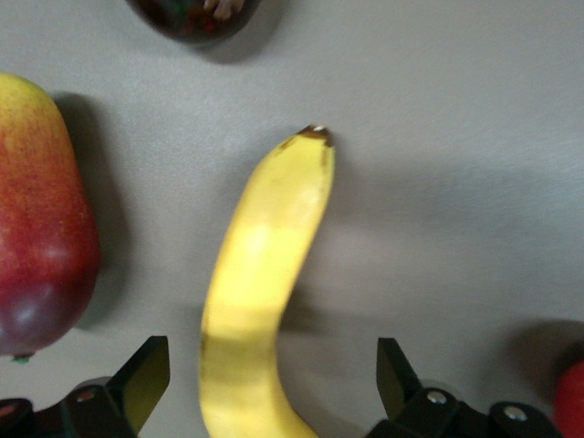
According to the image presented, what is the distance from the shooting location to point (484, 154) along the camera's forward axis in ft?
0.550

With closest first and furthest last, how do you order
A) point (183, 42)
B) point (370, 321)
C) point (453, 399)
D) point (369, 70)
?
point (453, 399) < point (183, 42) < point (369, 70) < point (370, 321)

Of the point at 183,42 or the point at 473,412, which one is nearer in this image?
the point at 473,412

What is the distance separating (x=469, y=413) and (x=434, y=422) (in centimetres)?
1.8

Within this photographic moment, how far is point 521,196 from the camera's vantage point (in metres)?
0.170

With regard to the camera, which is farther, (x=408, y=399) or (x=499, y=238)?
(x=499, y=238)

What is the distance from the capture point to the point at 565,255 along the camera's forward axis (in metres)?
0.173

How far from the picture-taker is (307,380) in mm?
195

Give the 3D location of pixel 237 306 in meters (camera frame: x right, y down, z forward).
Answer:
(-0.024, 0.035, 0.149)

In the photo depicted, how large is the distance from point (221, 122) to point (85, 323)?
0.135 m

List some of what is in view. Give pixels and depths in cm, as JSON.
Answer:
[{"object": "curved yellow banana", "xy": [259, 293], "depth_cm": 14.9}]

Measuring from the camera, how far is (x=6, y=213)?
13.4cm

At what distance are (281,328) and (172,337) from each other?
0.202ft

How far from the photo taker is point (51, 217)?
0.142m

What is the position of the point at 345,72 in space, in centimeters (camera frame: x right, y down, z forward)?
(2.4, -7.1, 16.5)

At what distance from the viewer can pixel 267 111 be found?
0.561 ft

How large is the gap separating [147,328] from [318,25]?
0.179 m

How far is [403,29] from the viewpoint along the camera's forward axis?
160 millimetres
